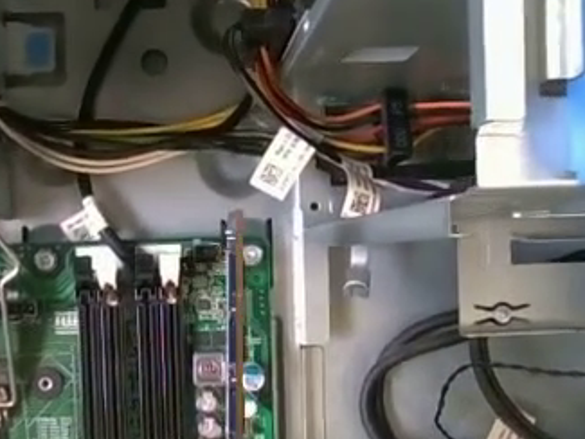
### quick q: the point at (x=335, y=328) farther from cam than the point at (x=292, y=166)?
yep

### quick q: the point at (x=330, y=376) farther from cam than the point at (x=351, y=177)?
yep

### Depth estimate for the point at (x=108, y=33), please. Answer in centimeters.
Its depth is about 25.8 cm.

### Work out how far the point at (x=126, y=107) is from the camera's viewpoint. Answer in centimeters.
About 25.7 cm from the camera.

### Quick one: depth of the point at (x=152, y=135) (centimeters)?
Maybe 24.7 cm.

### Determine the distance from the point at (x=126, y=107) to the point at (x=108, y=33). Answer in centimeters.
Approximately 2.8 cm.

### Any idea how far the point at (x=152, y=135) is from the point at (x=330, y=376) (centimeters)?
They're about 11.1 cm apart.

